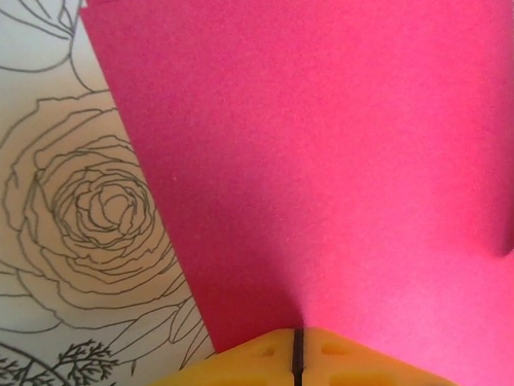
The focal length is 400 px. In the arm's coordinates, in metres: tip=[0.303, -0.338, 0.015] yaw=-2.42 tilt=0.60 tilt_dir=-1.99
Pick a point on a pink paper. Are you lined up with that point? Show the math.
Pink paper: pixel (317, 107)
Where the gripper would land if lowered vertically: (297, 347)
Offset right in the picture ≈ 0.004 m
Offset up in the picture ≈ 0.055 m
Picture right, in the arm's axes = (cos(yaw), sin(yaw)) = (cos(-2.42), sin(-2.42)) = (-0.751, -0.661)
Picture up, in the arm's axes = (-sin(yaw), cos(yaw)) = (0.661, -0.751)
Move = offset right × picture right + offset up × picture up = 0.004 × (-0.751, -0.661) + 0.055 × (0.661, -0.751) = (0.033, -0.044) m
Goal = tip + move = (0.303, -0.338) + (0.033, -0.044) = (0.336, -0.382) m
Length of the move = √(0.033² + (-0.044)²) = 0.055 m
Lined up (within 0.02 m)? 0.055 ≥ 0.02, so no
